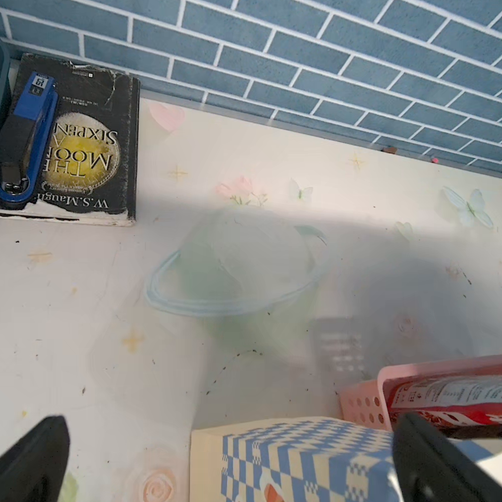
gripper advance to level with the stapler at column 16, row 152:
26.7 centimeters
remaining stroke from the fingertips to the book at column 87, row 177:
32.4 centimeters
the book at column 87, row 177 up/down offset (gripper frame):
down 4.4 centimeters
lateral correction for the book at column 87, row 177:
left 16.9 centimeters
